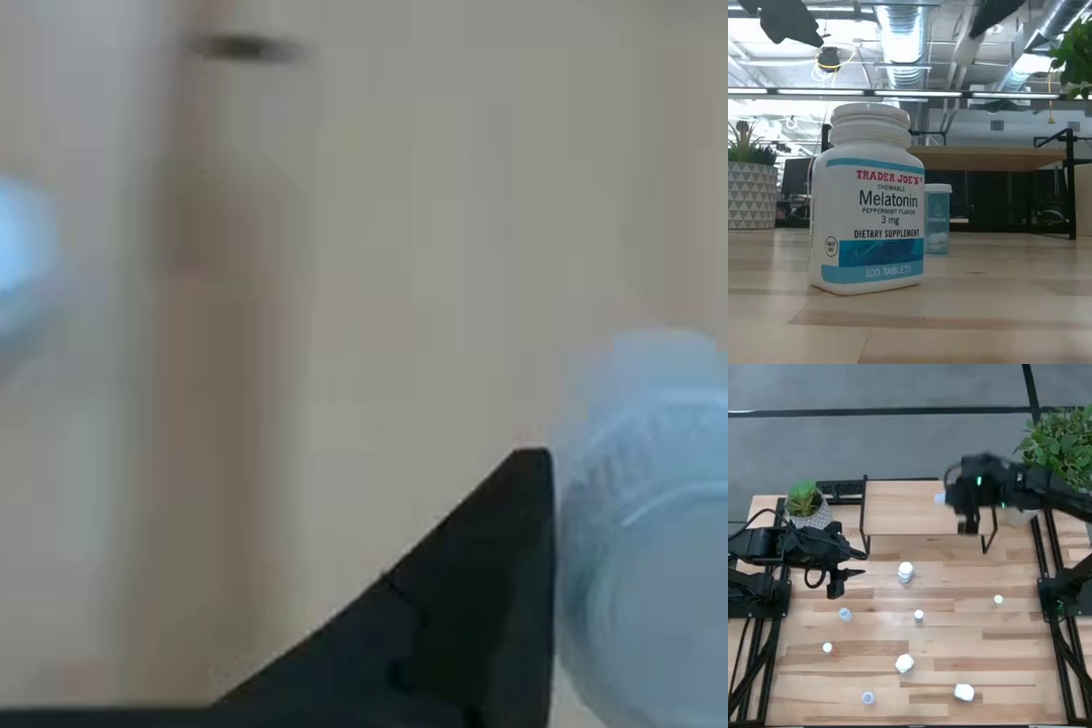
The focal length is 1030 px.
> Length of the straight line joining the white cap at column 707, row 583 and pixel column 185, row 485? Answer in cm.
34.7 centimeters
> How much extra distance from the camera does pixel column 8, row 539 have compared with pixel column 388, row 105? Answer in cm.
8.2 centimeters
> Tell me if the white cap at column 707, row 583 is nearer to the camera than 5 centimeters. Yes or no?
no
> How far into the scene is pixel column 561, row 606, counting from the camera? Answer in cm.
9.4 centimeters
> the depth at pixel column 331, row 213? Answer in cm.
30.2 centimeters
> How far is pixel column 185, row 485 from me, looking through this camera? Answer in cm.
42.0 centimeters
